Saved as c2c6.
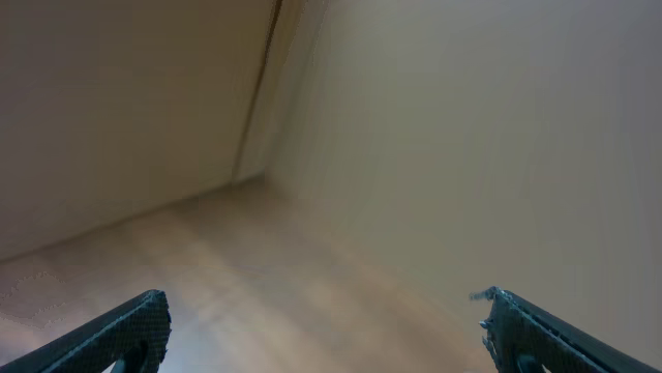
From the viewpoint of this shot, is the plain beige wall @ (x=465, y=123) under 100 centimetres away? yes
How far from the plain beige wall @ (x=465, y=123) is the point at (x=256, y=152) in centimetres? 48.7 centimetres
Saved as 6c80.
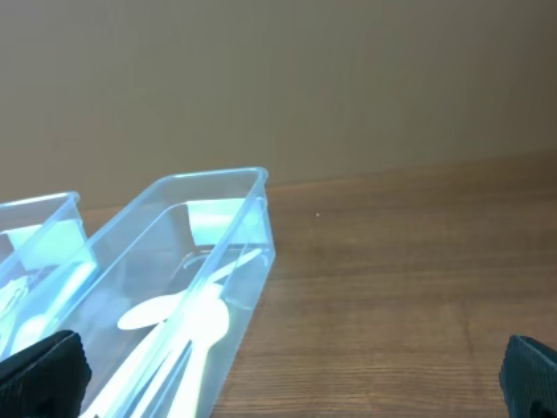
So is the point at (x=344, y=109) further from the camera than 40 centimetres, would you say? yes
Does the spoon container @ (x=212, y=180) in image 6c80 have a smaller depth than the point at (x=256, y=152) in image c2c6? yes
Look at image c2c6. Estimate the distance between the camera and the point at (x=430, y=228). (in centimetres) 66.3 centimetres
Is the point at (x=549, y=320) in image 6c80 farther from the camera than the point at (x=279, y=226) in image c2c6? no
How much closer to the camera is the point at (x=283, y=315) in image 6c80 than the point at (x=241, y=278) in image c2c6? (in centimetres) 23.0 centimetres
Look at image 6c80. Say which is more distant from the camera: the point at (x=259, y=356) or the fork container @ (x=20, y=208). the fork container @ (x=20, y=208)
